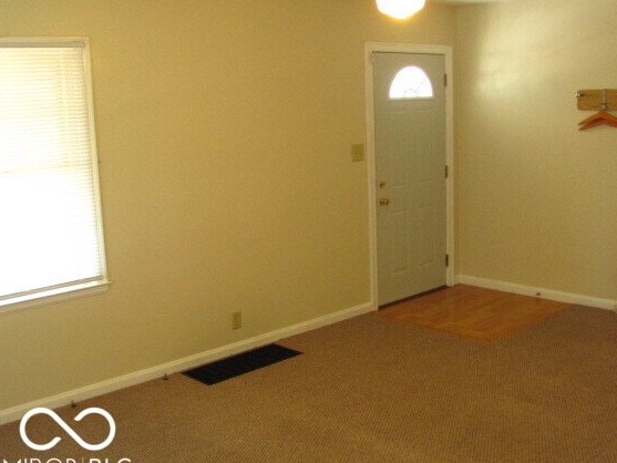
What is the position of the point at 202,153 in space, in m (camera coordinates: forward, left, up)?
(4.59, 0.67, 0.49)

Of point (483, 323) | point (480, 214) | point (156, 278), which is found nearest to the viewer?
point (156, 278)

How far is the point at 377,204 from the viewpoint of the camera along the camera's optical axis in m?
5.71

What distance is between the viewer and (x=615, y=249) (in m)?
5.45

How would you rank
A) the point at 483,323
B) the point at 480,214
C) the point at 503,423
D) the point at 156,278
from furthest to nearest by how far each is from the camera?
1. the point at 480,214
2. the point at 483,323
3. the point at 156,278
4. the point at 503,423

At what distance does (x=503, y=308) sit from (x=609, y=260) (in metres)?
0.87

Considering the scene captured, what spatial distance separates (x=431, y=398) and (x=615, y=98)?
2.73 meters

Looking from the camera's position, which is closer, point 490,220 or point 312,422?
point 312,422

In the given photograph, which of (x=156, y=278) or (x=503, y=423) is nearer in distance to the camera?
(x=503, y=423)

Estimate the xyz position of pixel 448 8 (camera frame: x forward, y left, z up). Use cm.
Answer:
(608, -116, 186)

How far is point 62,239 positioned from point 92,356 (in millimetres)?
704

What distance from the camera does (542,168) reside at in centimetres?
582

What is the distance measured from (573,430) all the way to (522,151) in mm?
2888

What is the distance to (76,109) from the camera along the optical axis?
13.3 ft

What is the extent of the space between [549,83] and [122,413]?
399cm

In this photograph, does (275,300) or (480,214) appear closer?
(275,300)

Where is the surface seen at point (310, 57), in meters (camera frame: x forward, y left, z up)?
(5.11, -0.02, 1.22)

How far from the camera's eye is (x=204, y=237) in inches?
184

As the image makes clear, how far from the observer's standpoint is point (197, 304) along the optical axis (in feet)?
15.4

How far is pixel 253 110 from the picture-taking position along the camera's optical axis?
482 cm

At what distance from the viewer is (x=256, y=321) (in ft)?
16.5

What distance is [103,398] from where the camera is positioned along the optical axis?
423 cm

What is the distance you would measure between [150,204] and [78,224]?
1.48ft
